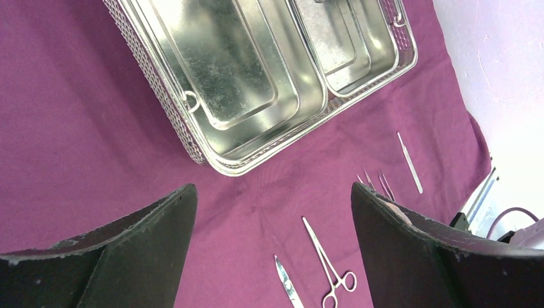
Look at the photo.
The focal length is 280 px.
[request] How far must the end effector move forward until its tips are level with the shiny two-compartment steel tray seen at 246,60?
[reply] about 0.20 meters
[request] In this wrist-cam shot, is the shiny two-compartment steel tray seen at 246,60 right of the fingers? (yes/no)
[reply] no
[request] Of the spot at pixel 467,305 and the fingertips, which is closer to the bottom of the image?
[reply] the spot at pixel 467,305
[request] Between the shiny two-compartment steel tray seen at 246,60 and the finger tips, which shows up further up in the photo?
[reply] the shiny two-compartment steel tray seen at 246,60
